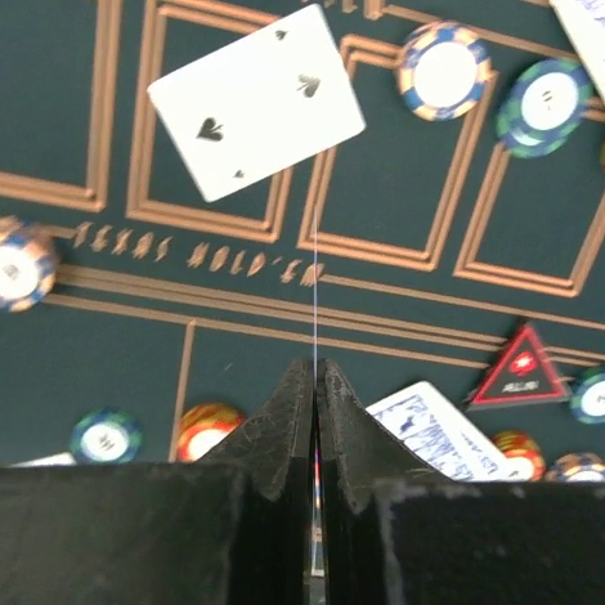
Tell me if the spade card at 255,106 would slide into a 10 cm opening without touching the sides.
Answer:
yes
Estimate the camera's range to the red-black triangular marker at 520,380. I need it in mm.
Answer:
348 mm
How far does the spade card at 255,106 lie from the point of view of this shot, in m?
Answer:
0.275 m
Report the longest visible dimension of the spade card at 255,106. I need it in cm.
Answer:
9.1 cm
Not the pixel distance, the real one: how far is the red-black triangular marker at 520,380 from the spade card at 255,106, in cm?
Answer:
22.6 cm
